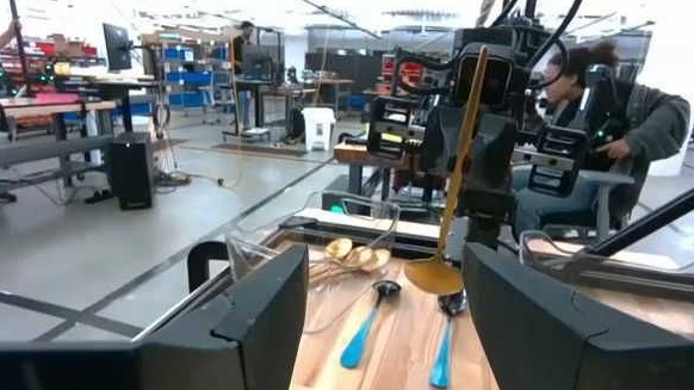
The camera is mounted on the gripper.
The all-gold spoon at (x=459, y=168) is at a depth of 28.7 centimeters.
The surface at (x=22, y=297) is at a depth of 199.4 centimeters.
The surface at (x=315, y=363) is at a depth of 43.6 centimeters.
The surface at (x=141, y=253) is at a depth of 249.7 centimeters.
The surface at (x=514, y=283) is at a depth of 7.9 centimeters.
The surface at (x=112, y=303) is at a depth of 195.2 centimeters.
